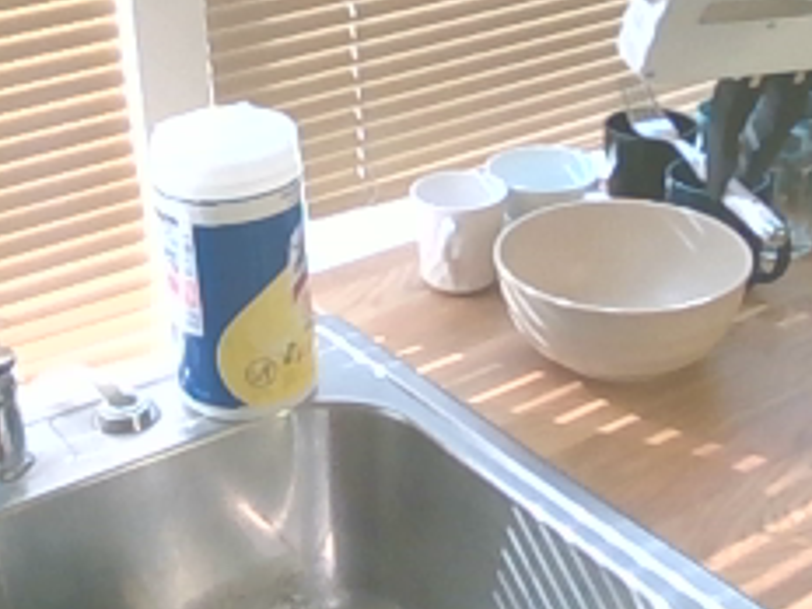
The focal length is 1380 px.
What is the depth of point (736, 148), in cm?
88.3
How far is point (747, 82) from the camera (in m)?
0.841
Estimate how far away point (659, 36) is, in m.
0.790
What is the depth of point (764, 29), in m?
0.804
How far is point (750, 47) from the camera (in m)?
0.809
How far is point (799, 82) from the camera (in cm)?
84.5
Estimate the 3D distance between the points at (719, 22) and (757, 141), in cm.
11.0
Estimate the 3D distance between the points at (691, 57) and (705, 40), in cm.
1.3
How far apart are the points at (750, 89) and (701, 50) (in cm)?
5.9
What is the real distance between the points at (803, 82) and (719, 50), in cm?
7.7
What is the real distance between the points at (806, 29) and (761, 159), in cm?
10.2
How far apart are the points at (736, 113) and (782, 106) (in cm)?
2.8
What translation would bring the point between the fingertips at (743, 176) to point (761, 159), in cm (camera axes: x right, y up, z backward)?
0.5, 1.1, 2.0
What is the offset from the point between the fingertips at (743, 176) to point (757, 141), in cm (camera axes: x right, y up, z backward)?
-0.2, 2.1, 3.3
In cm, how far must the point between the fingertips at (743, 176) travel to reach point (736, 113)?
5.2
